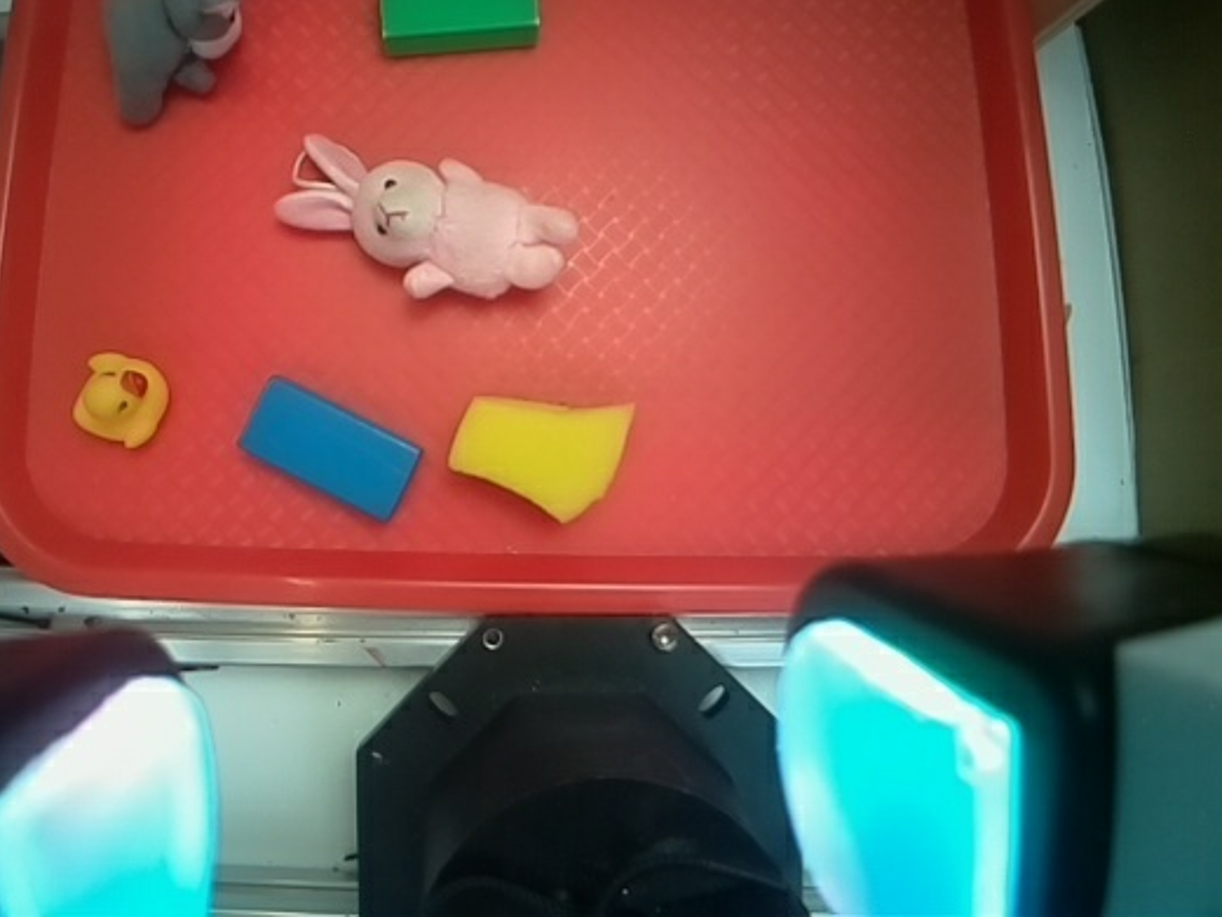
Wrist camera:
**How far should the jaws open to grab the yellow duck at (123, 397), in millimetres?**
32 millimetres

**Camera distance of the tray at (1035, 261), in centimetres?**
28.5 centimetres

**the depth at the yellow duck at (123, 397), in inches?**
11.0 inches

